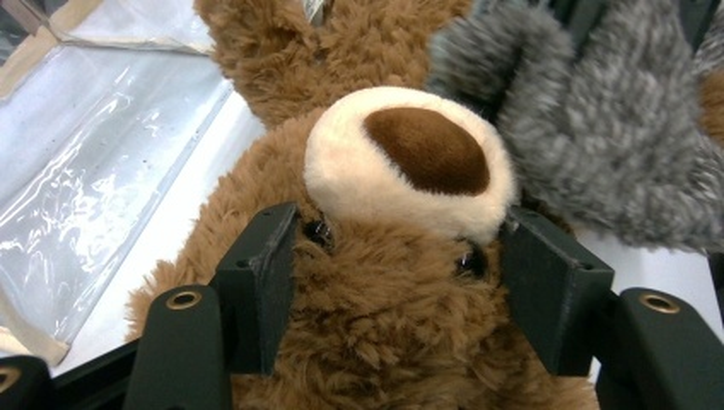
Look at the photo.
Of pixel (350, 390) and pixel (26, 154), the lower depth value goes to pixel (350, 390).
From the viewpoint, the grey cloth located at (598, 146) is farther than pixel (275, 332) by approximately 25 millimetres.
Relative to the camera, pixel (531, 381) sits at a depth of 88 millimetres.
When pixel (702, 156) and pixel (204, 190) are compared by camera distance, the farther is pixel (204, 190).
A string stretched from the grey cloth located at (598, 146) to pixel (702, 156) would measure 32 millimetres.
Relative to the camera, pixel (299, 82) sits at a depth of 165 millimetres.
